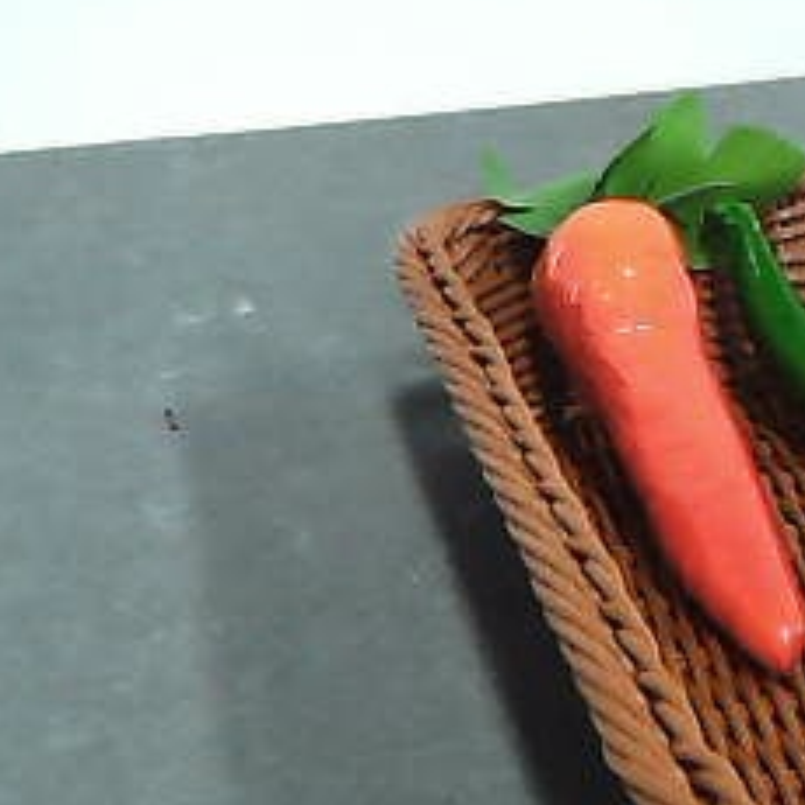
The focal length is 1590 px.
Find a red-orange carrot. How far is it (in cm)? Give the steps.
Position in the image: (617, 299)
Edge pixels: (622, 461), (741, 418)
Span in pixels = sqrt((741 - 622)**2 + (461 - 418)**2) = 127 px
Actual span ~ 2.9 cm
Depth = focal length * actual span / span in pixels = 1590 * 2.9 / 127 = 36.3 cm
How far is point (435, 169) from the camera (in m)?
0.679
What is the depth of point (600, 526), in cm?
38.4
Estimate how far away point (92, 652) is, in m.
0.381
